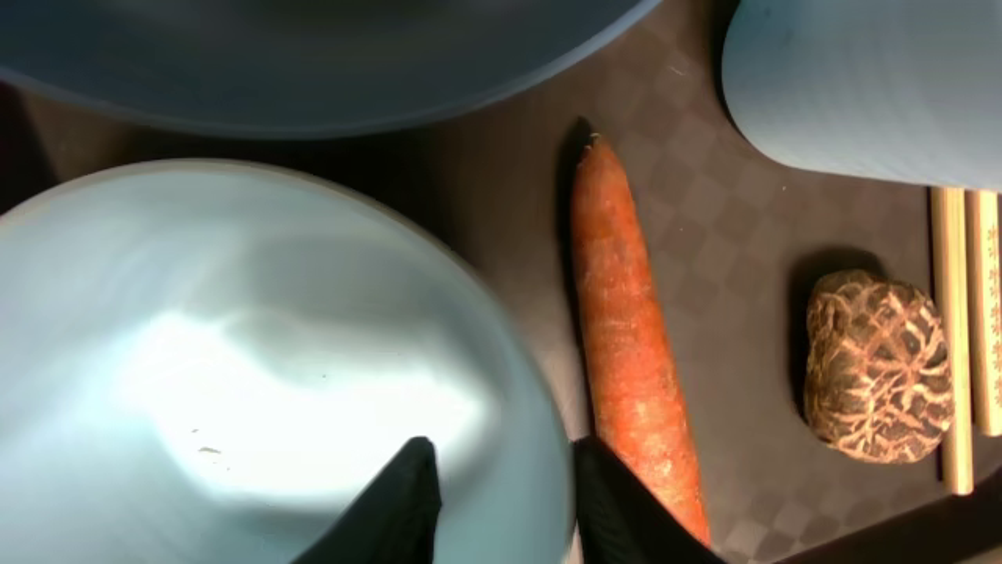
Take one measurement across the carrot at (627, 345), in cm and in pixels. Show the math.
Actual size ≈ 2.1 cm
Edges: (586, 355), (667, 337)
Size in pixels = √((667 - 586)² + (355 - 337)²) = 83 px
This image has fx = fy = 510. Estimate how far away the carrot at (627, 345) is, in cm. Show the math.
Distance = focal length × actual size / size in pixels = 510 × 2.1 / 83 = 12.9 cm
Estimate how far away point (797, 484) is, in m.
0.170
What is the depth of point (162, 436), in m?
0.123
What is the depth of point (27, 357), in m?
0.097
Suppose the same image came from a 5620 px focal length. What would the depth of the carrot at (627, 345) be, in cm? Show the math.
Distance = focal length × actual size / size in pixels = 5620 × 2.1 / 83 = 142.2 cm
